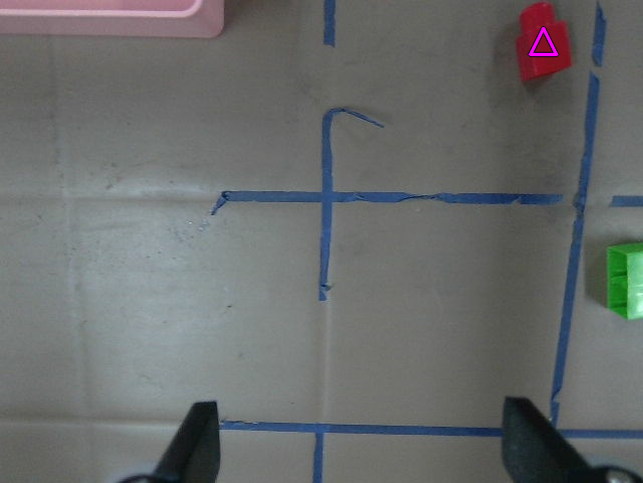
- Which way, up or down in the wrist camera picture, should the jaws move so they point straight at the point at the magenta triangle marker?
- The answer is up.
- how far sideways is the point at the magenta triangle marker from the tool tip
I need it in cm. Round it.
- About 17 centimetres right.
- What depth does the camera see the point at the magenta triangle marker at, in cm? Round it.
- Around 38 centimetres.
